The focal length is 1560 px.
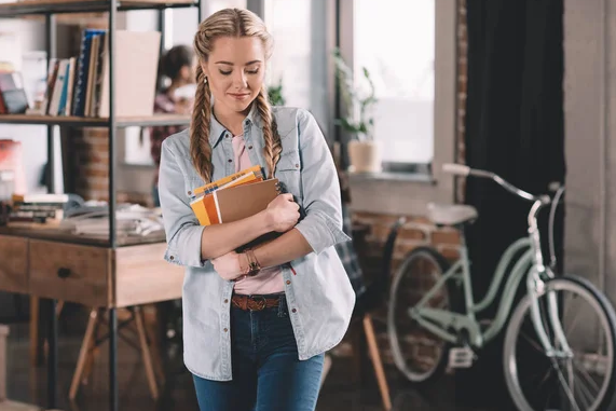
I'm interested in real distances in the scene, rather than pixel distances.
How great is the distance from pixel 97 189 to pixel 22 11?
3959mm

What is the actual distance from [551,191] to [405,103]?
4.71 ft

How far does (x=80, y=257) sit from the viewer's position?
523cm

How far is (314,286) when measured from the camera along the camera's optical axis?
10.2 feet

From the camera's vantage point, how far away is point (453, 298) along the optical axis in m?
6.92

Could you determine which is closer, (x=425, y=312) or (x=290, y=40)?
(x=425, y=312)

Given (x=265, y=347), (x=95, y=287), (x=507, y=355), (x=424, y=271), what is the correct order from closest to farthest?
(x=265, y=347)
(x=95, y=287)
(x=507, y=355)
(x=424, y=271)

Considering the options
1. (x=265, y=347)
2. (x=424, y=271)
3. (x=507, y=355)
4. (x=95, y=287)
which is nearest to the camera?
(x=265, y=347)

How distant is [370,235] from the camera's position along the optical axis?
7695 millimetres

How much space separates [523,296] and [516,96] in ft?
2.81

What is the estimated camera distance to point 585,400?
6.27 m

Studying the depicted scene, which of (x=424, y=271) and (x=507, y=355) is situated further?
(x=424, y=271)

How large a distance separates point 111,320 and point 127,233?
33cm

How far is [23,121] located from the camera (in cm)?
553

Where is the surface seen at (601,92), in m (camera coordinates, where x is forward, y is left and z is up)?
(6.12, -1.15, 0.44)

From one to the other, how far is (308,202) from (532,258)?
3168 millimetres

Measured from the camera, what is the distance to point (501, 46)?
6.54 m

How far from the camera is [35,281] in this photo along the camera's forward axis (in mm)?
5482

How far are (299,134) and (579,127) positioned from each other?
325cm

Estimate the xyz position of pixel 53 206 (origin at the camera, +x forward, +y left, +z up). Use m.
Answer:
(5.71, 0.93, 0.00)

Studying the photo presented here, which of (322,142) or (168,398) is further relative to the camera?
(168,398)

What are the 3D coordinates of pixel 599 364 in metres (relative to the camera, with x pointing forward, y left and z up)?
(6.21, -1.16, -0.63)

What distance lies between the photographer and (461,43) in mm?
7074
